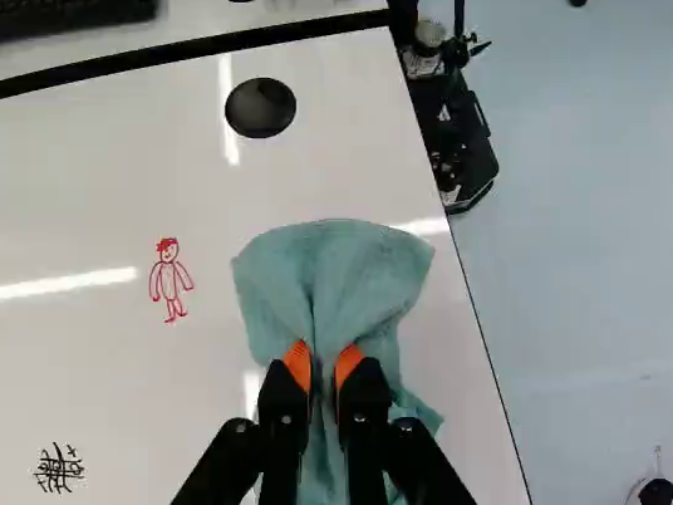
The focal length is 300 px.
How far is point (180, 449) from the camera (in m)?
0.288
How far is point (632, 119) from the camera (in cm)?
125.4
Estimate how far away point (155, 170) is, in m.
0.357
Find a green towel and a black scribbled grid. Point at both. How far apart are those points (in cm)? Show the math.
Green towel: pixel (335, 268), depth ≈ 18.0 cm
Black scribbled grid: pixel (60, 467), depth ≈ 28.5 cm
Gap across the image ≈ 32.1 cm
Depth gap = 28.5 - 18.0 = 10.5 cm
Distance = sqrt(gap across the image^2 + depth gap^2) = sqrt(32.1^2 + 10.5^2) = 33.8 cm
